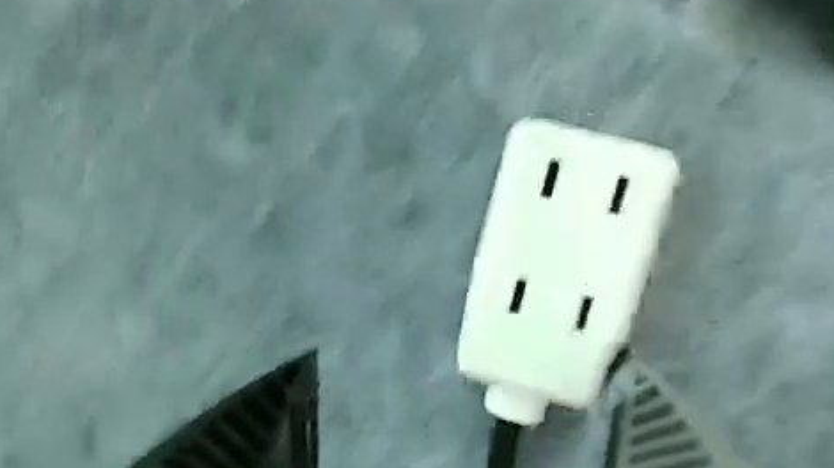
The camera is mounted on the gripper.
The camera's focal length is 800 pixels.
1.7 centimetres of clearance, enough for the white outlet block at (572, 266)? Write 1 for yes and 0 for no.
0

What is the length of the white outlet block at (572, 266) at its widest or tallest, whichever is longer (centimeters)? Number only.
4.7

